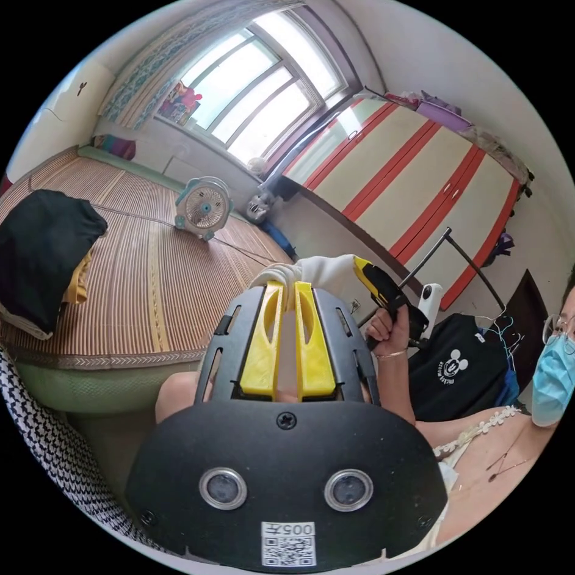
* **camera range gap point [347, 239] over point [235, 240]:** 504 mm
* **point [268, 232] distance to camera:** 1982 mm
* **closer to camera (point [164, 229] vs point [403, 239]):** Point [164, 229]
